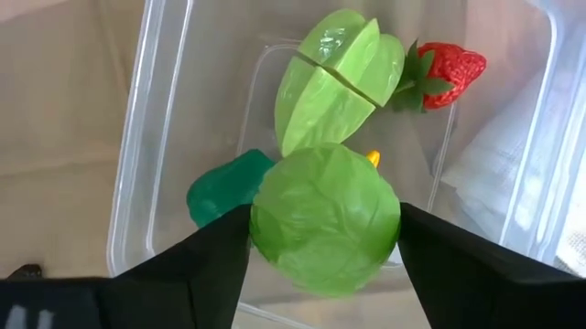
Operator: How far from point (270,155) is point (546,143) (centimeters)? No need to be exact.
Robot: The 3D distance between point (546,143) and point (270,155) comes to 15 cm.
Operator: Is the distance from the camera to point (546,143) smaller than the distance from the camera to point (210,26)? (yes/no)
Robot: Yes
Operator: what depth is point (543,135) at
Report lengths in centimeters. No need to be exact.
Robot: Relative to the camera, point (543,135) sits at a depth of 15 cm.
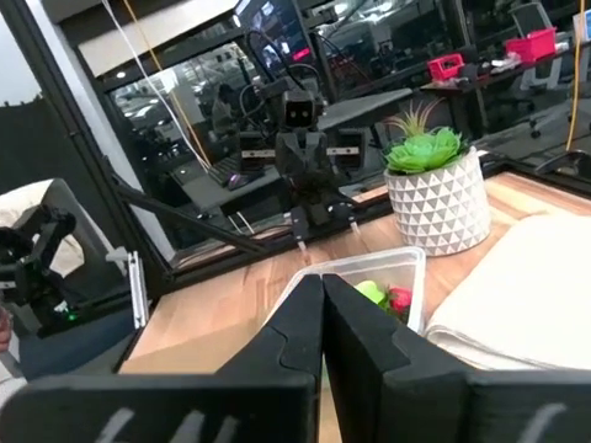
Operator: How far from point (374,423) is point (181,300) (centimeters)? No need to be exact.
Robot: The 3D distance between point (181,300) and point (374,423) comes to 74 cm.
Operator: Is the distance from the camera to point (362,345) smaller than the distance from the camera to point (181,300)? (yes/no)
Robot: Yes
Operator: what depth is point (414,20) at
Report lengths in centimeters. No need to be exact.
Robot: Relative to the camera, point (414,20) sits at a depth of 373 cm.
